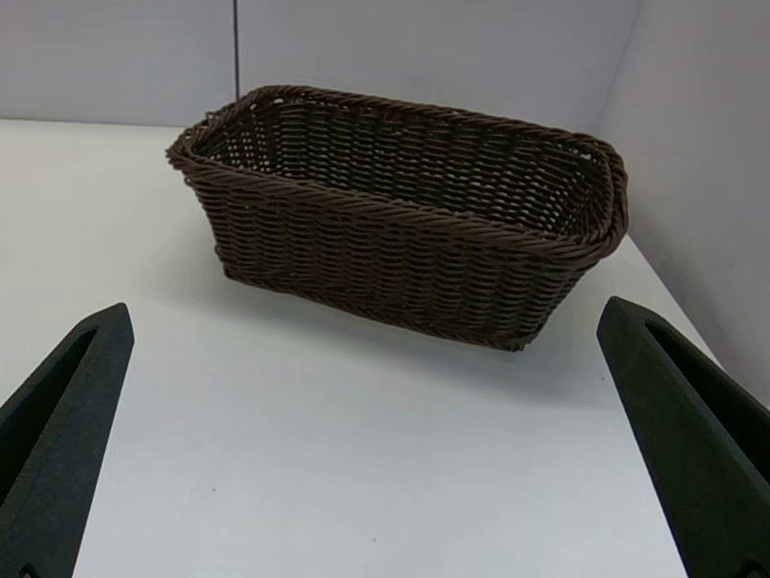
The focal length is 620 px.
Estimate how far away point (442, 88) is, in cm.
65.9
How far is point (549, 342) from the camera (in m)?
0.419
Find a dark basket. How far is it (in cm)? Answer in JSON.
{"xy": [402, 219], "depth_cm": 34.9}
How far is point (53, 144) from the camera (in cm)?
65.6
